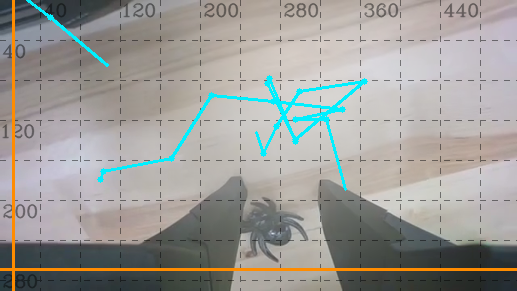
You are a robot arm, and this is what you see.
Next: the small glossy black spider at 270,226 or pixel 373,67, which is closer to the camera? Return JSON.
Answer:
{"answer": "pixel 373,67"}
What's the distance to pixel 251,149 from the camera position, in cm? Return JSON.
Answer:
{"answer_cm": 9.2}
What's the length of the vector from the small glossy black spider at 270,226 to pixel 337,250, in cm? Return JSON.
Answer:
{"answer_cm": 3.0}
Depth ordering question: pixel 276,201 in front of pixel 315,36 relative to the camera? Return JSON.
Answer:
{"answer": false}
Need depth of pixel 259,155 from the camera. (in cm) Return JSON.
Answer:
{"answer_cm": 9.4}
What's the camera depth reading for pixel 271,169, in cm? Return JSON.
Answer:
{"answer_cm": 9.6}
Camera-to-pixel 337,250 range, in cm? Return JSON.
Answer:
{"answer_cm": 8.7}
